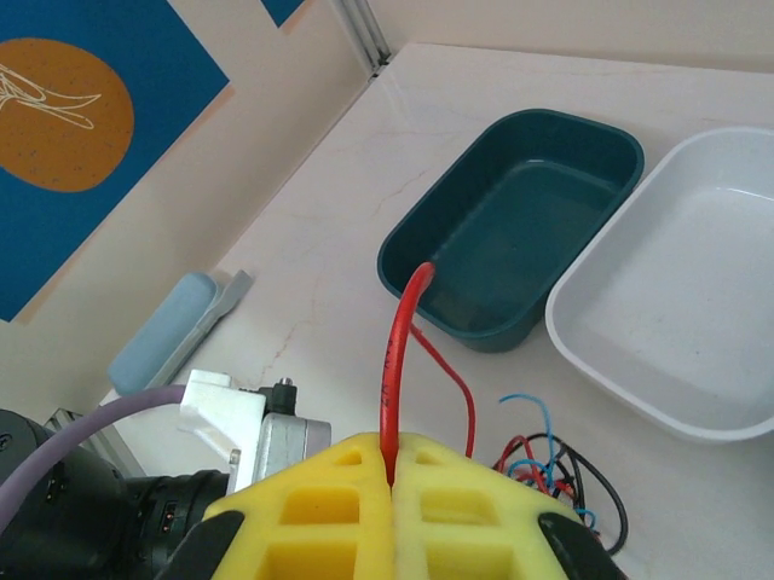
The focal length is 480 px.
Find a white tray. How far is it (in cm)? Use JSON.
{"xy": [659, 313], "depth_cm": 39.0}
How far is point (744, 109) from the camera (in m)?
0.455
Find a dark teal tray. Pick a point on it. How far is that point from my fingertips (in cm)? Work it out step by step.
Where the fingertips would meet: at (391, 459), depth ≈ 9.4 cm
Dark teal tray: at (527, 196), depth ≈ 50.3 cm
Forward = object depth - fingertip depth = 50.3 - 9.4 = 40.9 cm
Right of the fingertips ≈ 15.1 cm
Down from the fingertips ≈ -13.3 cm
Straight-line distance = sqrt(forward^2 + right^2 + down^2) = sqrt(40.9^2 + 15.1^2 + (-13.3)^2) = 45.6 cm
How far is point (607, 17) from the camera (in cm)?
52.5
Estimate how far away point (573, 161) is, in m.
0.487
